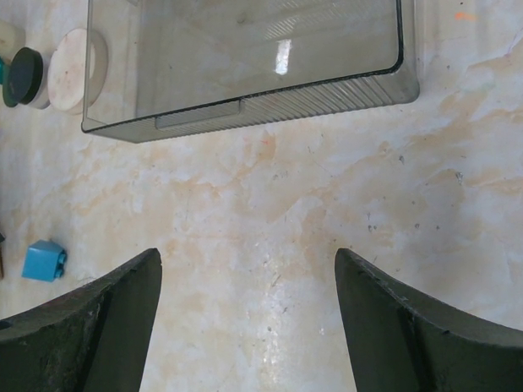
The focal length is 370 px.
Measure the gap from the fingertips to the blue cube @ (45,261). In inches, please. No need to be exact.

12 in

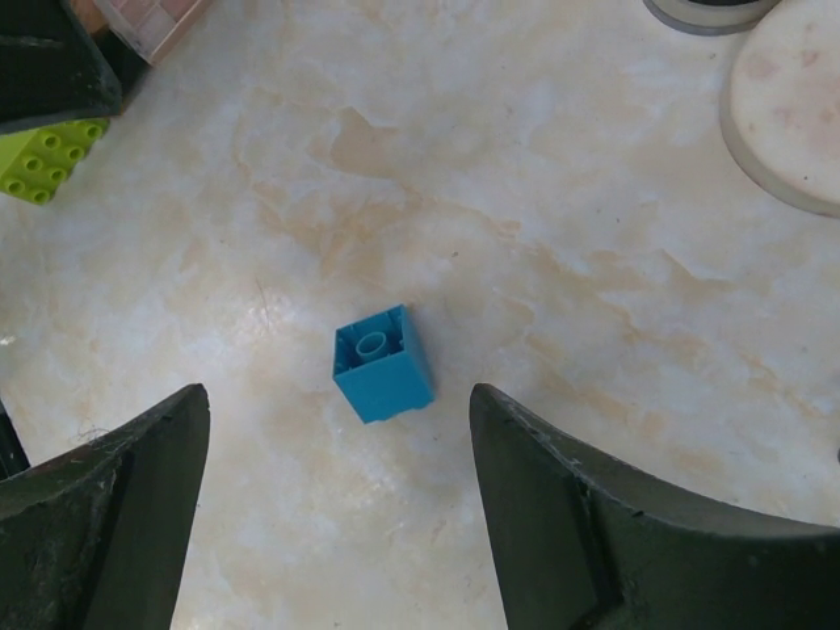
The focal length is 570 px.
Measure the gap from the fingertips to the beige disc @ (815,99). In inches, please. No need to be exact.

8 in

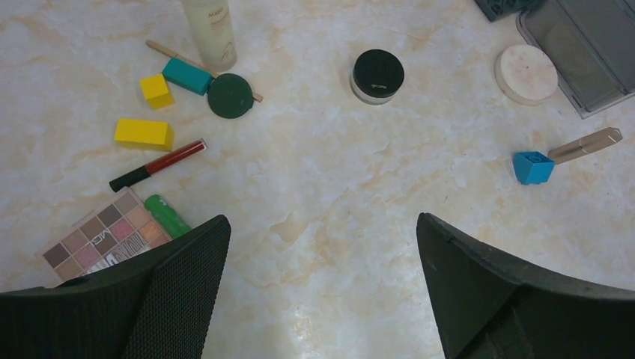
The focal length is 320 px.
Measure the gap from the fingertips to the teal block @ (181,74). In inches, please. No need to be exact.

12 in

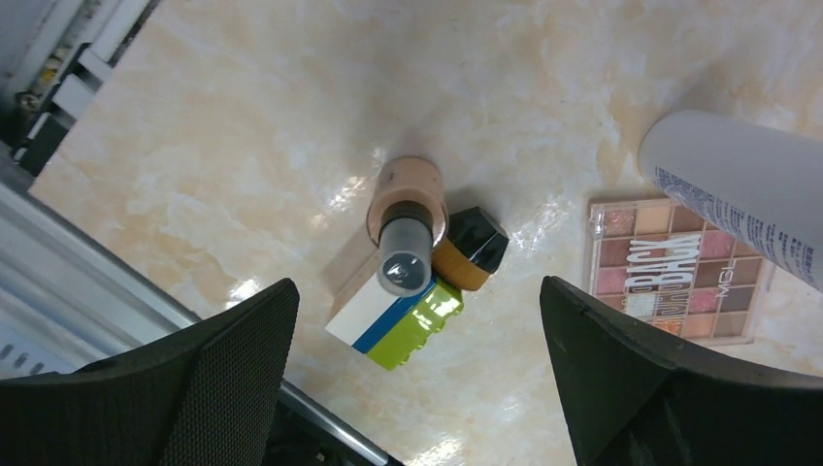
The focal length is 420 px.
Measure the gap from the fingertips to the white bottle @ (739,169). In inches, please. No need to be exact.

5 in

